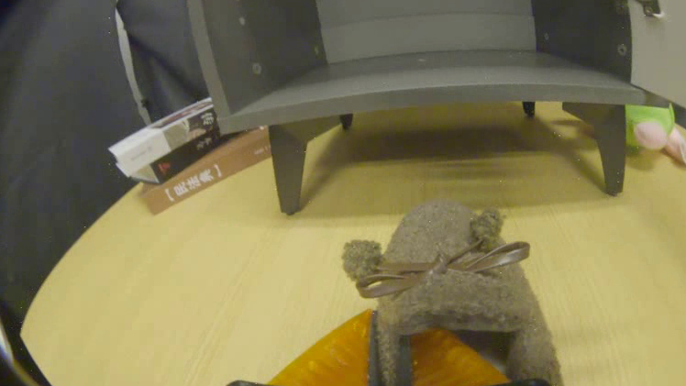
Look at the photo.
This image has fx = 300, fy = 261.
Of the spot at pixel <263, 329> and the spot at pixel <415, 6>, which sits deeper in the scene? spot at pixel <415, 6>
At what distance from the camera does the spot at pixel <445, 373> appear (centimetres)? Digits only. 8.2
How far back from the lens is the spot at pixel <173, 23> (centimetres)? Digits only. 63.8
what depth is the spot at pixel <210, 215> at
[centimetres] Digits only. 36.9
